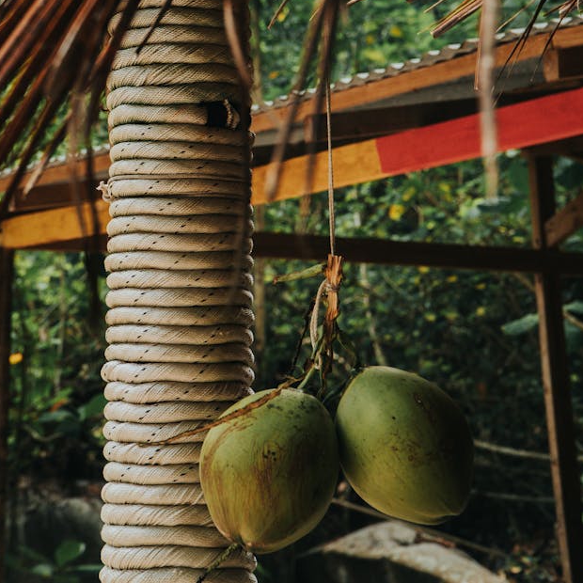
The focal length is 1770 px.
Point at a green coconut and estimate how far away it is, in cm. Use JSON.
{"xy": [269, 468], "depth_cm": 256.6}
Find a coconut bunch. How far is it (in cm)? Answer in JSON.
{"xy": [312, 448], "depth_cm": 260.2}
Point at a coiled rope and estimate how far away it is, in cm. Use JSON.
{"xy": [175, 281], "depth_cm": 300.6}
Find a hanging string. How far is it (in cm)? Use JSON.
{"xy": [329, 115], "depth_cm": 272.6}
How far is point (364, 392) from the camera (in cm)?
266.5
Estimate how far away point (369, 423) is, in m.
2.63
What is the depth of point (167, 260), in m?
3.02
